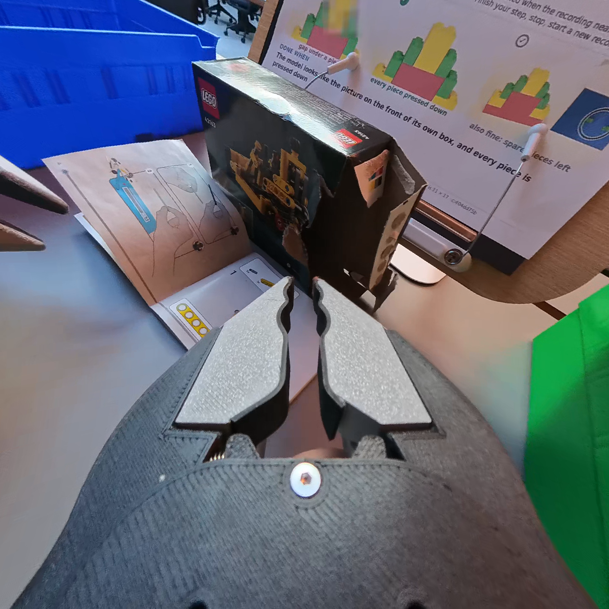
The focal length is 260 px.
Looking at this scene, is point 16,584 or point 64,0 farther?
point 64,0

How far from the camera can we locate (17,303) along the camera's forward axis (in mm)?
173

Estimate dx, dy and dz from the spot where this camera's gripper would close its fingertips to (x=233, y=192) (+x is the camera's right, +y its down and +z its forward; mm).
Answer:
(-63, -86, 77)

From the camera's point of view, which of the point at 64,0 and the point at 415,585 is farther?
the point at 64,0

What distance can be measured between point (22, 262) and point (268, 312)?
0.22 metres

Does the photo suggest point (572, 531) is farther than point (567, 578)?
Yes

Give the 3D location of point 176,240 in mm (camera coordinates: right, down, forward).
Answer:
(-97, -48, 194)

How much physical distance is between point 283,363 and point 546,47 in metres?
0.25

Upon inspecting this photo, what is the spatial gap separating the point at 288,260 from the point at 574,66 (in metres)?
0.22

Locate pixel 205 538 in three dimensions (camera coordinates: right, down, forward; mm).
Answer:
(-16, 39, 42)

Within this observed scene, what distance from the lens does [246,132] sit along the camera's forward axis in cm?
17.4

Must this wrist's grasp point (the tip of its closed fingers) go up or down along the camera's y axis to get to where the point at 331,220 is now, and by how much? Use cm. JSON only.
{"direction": "up", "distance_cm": 4.0}

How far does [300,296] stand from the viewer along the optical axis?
0.731ft

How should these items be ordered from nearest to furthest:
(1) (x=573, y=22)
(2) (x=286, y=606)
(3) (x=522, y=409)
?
1. (2) (x=286, y=606)
2. (1) (x=573, y=22)
3. (3) (x=522, y=409)

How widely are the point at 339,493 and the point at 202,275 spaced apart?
0.20 m

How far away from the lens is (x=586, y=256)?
16.8 cm

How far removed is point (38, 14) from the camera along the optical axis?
0.32 metres

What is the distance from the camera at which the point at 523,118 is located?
0.17 meters

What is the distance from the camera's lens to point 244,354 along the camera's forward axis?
0.08 metres

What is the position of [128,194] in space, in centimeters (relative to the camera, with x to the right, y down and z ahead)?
(-12.7, -8.0, 18.5)

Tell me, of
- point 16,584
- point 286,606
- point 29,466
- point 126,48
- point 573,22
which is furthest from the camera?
point 126,48

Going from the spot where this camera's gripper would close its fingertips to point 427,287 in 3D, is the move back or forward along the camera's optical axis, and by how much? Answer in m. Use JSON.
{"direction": "forward", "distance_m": 0.118}

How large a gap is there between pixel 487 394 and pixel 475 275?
97 millimetres

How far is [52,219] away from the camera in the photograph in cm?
22.2

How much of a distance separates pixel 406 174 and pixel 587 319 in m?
0.19

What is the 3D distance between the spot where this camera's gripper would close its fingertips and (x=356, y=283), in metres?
0.10

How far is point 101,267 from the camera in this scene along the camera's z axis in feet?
0.67
